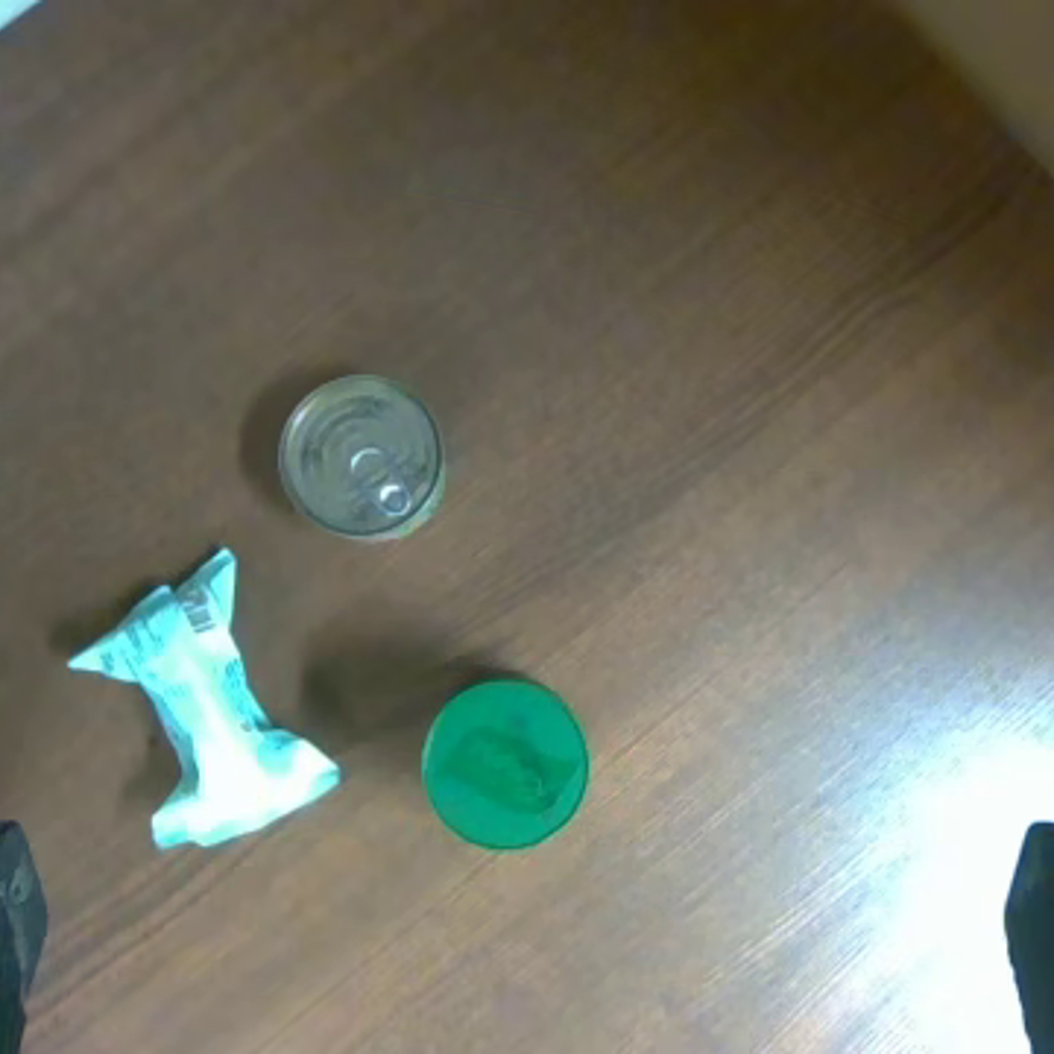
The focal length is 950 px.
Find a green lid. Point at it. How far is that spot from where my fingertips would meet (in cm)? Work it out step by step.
Where the fingertips would meet: pixel (528, 872), depth: about 9.5 cm
Green lid: pixel (502, 756), depth: about 37.1 cm
Ahead = object depth - fingertip depth = 37.1 - 9.5 = 27.6 cm
Right of the fingertips: about -1.1 cm
Down from the fingertips: about 5.6 cm
Straight-line distance = sqrt(ahead^2 + right^2 + down^2) = sqrt(27.6^2 + (-1.1)^2 + 5.6^2) = 28.2 cm
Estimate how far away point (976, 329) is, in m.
0.484
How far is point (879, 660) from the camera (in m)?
0.460
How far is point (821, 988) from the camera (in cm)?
43.8
